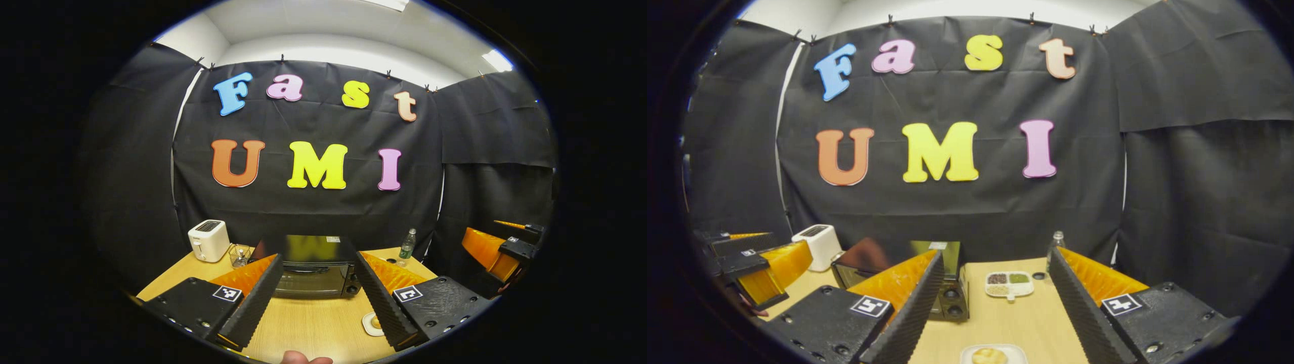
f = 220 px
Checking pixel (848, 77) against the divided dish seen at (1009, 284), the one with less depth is the divided dish seen at (1009, 284).
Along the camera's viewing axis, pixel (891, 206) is 96.4 cm out.
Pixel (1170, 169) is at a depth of 56.1 cm.
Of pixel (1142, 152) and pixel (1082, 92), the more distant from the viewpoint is pixel (1082, 92).
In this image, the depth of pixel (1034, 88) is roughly 92.2 cm.
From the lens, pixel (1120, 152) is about 88.8 cm away.
